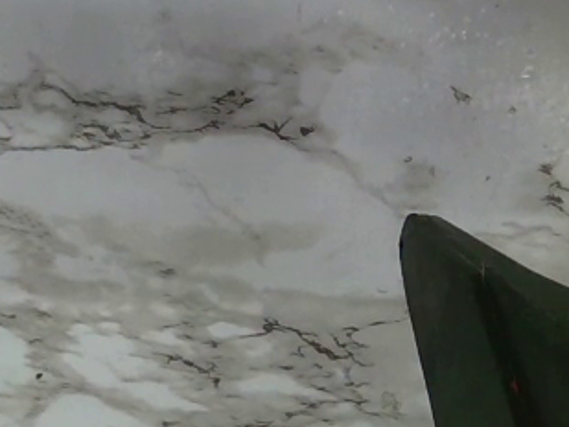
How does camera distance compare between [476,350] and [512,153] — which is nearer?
[476,350]

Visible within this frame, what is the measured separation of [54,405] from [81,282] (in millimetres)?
52

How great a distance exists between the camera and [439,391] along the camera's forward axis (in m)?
0.133

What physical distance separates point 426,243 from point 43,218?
0.119 meters

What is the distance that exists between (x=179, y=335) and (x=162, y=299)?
1.5 cm

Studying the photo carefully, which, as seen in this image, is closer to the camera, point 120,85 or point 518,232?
point 120,85

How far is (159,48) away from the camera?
0.595ft

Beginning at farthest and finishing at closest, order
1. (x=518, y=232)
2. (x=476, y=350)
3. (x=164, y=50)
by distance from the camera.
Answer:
1. (x=518, y=232)
2. (x=164, y=50)
3. (x=476, y=350)

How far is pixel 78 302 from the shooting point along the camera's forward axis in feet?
0.726

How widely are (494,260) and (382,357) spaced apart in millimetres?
122

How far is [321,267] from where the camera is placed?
216mm

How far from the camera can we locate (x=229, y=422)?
246 millimetres

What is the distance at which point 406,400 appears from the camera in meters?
0.242

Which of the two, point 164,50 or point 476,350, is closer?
point 476,350

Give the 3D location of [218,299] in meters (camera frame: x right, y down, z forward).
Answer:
(-0.020, 0.026, 0.221)

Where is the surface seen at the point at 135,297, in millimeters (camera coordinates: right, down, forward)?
(-46, 25, 220)

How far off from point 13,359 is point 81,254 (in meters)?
0.049

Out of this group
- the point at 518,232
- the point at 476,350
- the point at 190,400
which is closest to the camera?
the point at 476,350

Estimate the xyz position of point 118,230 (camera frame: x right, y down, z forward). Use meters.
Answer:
(-0.048, 0.005, 0.209)

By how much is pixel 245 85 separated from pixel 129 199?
4.8cm

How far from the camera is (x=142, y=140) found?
194 mm

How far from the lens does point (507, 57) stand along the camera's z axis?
0.185 metres

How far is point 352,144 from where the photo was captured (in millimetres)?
196
